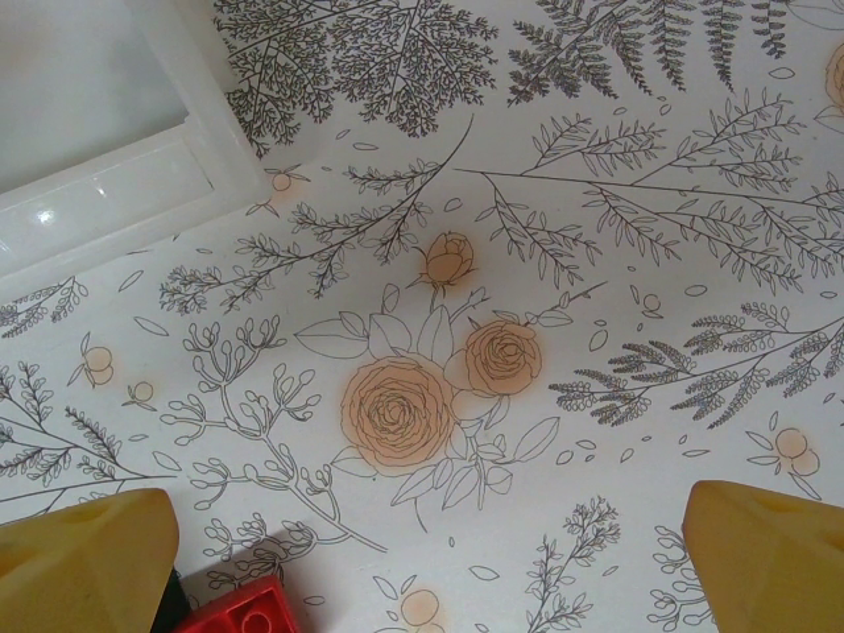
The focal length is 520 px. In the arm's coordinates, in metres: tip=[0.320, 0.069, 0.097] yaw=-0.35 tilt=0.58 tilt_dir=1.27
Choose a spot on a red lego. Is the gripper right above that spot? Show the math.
Red lego: pixel (256, 607)
Going straight down, the gripper lands at: (437, 455)
Offset right in the image ≈ -0.055 m
Offset up in the image ≈ -0.042 m
Image right, in the arm's axes = (cos(yaw), sin(yaw)) = (cos(-0.35), sin(-0.35)) = (0.939, -0.343)
Image up, in the arm's axes = (-sin(yaw), cos(yaw)) = (0.343, 0.939)
Move = offset right × image right + offset up × image up = -0.055 × (0.939, -0.343) + (-0.042) × (0.343, 0.939) = (-0.066, -0.021) m
Target = tip + move = (0.320, 0.069) + (-0.066, -0.021) = (0.254, 0.048) m
Distance to move = √((-0.066)² + (-0.021)²) = 0.069 m
Lined up (within 0.02 m)? 0.069 ≥ 0.02, so no
